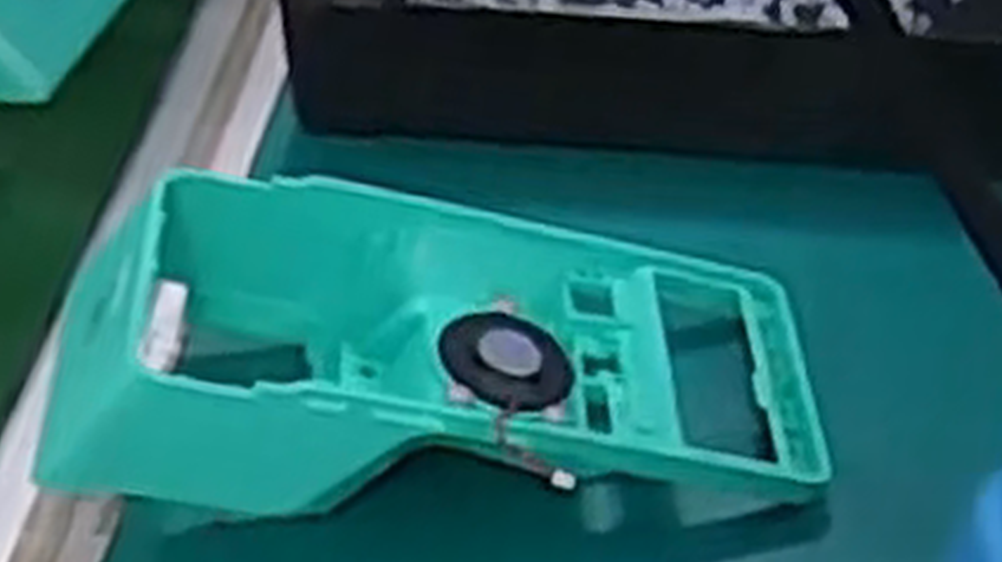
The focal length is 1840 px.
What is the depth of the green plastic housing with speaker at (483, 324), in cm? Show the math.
Edge pixels: (56, 349), (801, 349)
Physical span ≈ 18.9 cm
Apparent span = 801 - 56 = 745 px
Depth = focal length × physical span / apparent span = 1840 × 18.9 / 745 = 46.7 cm
